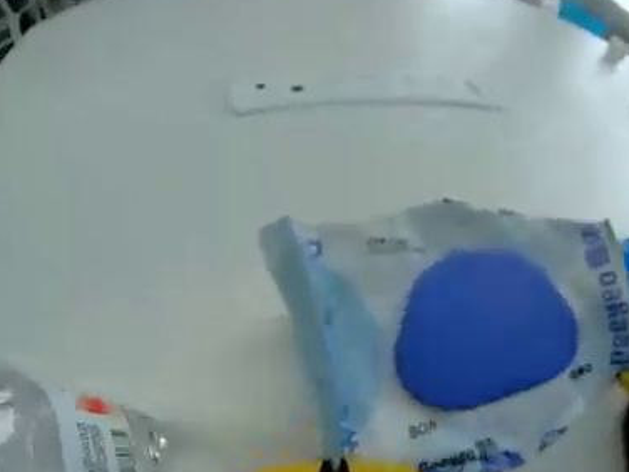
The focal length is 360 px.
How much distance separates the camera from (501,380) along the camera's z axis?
0.446 ft

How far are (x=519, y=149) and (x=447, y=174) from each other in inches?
4.31

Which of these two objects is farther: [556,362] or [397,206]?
[397,206]

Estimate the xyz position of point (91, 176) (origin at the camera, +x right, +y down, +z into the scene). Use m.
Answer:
(-0.180, -0.057, 0.247)

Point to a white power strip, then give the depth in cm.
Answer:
[357, 92], 31.8 cm

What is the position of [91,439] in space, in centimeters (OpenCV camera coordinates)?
(-6.2, 5.1, 7.1)

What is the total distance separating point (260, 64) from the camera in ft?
1.108

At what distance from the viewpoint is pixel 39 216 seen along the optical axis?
22.5 centimetres

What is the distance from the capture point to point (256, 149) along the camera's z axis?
0.871ft

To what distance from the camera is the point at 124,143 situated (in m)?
0.268

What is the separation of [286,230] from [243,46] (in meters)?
0.318

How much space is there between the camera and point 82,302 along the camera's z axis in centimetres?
19.1

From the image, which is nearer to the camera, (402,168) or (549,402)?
(549,402)

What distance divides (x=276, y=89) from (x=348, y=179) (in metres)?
0.127

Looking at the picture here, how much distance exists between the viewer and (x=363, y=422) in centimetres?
12.2

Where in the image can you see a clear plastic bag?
(348, 313)

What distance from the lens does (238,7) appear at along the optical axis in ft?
1.433

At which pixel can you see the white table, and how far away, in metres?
(89, 215), 0.227 metres

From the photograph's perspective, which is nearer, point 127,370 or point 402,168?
point 127,370

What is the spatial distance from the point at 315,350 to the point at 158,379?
10.2 cm
